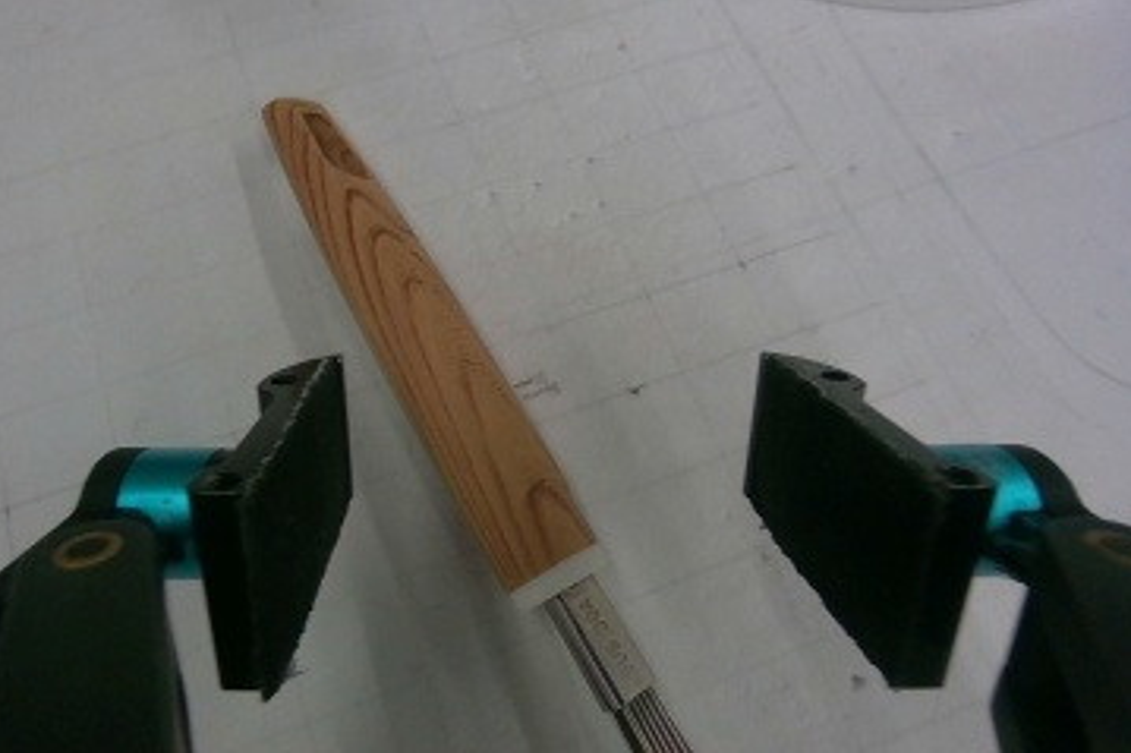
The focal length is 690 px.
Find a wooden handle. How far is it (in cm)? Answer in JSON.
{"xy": [461, 404], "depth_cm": 12.3}
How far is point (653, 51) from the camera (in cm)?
17.6
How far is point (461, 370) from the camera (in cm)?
12.6
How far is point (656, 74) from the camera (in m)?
0.174
